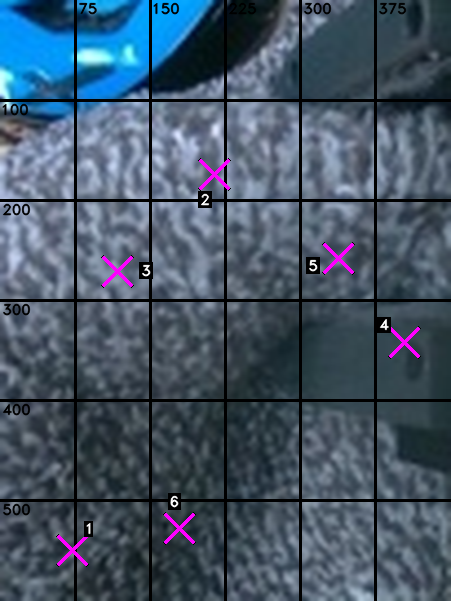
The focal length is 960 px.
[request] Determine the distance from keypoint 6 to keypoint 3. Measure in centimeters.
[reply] The distance from keypoint 6 to keypoint 3 is 2.6 cm.
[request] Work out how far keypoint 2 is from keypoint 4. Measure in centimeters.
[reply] Keypoint 4 lies at a distance from keypoint 2 of about 2.2 cm.
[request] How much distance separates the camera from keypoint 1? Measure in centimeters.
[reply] By my estimate, keypoint 1 is 8.6 cm from the camera.
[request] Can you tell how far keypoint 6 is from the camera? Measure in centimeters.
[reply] From the viewpoint of this photo, keypoint 6 is 9.2 cm away.
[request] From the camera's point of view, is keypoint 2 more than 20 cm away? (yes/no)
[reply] no
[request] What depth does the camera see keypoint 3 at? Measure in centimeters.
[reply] The distance between the lens and keypoint 3 is 8.3 cm.
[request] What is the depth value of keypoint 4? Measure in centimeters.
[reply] Measured from the camera, keypoint 4 is 7.3 cm away.
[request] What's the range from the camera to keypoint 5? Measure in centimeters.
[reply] Relative to the camera, keypoint 5 sits at a depth of 8.3 cm.
